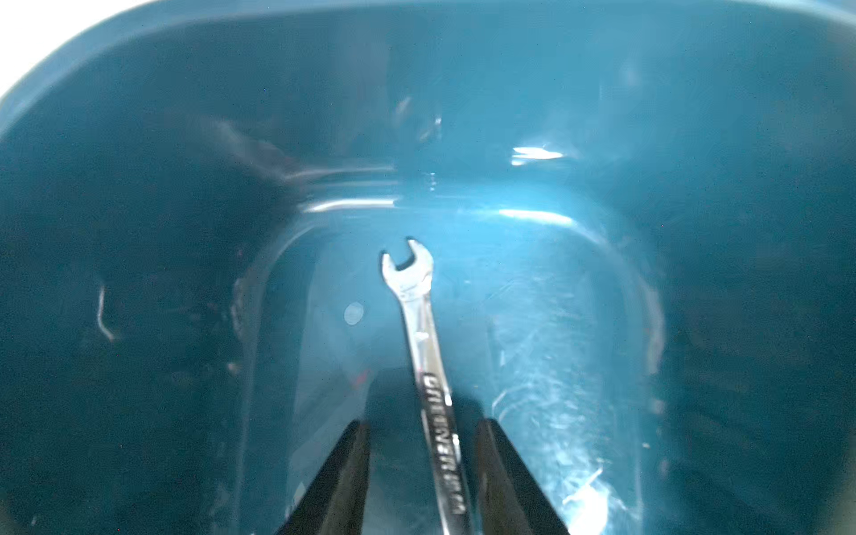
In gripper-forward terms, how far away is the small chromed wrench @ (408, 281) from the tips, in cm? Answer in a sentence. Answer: Counting only the direction the gripper points, the small chromed wrench @ (408, 281) is ahead of the jaw tips by 2.4 cm.
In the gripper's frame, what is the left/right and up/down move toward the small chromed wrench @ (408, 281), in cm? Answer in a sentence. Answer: Aligning the claw with the small chromed wrench @ (408, 281) in gripper coordinates takes 0.5 cm to the left and 3.8 cm up.
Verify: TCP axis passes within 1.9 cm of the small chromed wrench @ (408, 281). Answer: no
